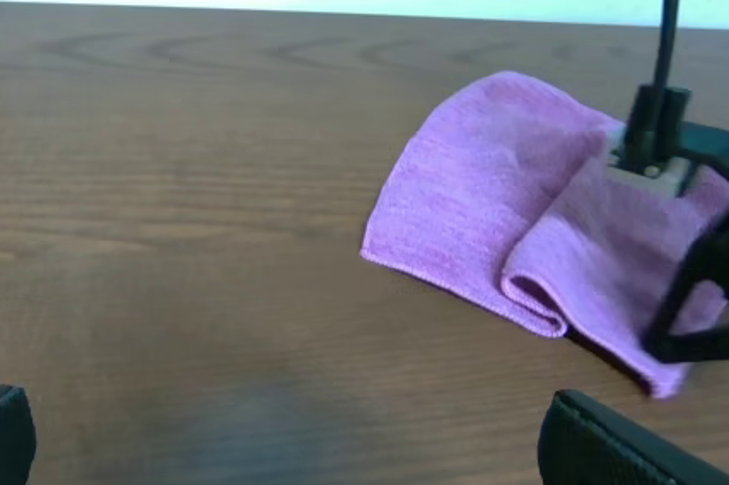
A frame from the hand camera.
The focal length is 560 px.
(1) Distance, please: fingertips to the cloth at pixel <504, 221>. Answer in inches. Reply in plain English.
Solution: 12.2 inches from the fingertips.
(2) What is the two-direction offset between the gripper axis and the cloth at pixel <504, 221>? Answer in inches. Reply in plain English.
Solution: The gripper should go 5.8 inches to the right and 3.5 inches down.
